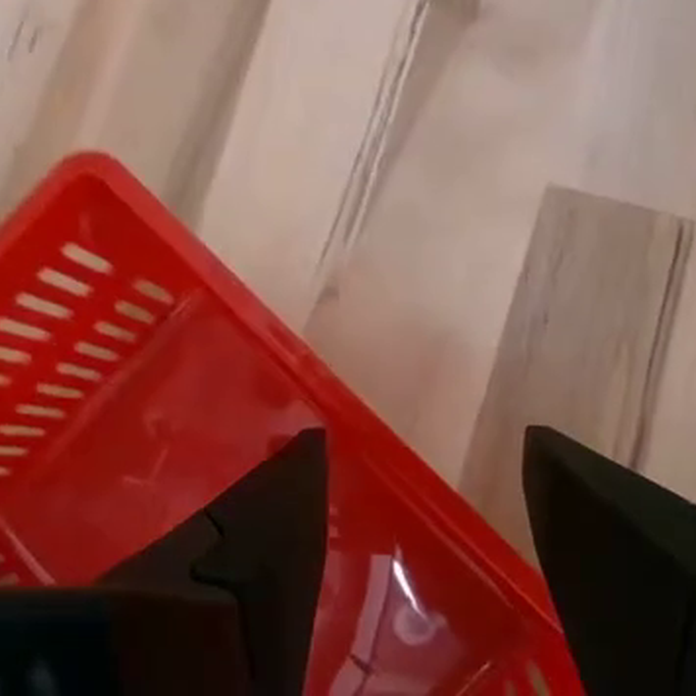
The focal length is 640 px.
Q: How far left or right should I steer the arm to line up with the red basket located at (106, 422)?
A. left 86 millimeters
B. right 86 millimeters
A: A
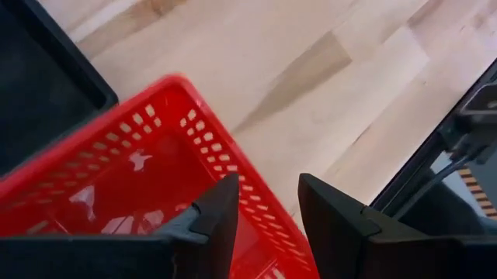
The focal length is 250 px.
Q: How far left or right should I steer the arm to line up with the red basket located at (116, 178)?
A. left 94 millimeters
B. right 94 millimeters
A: A
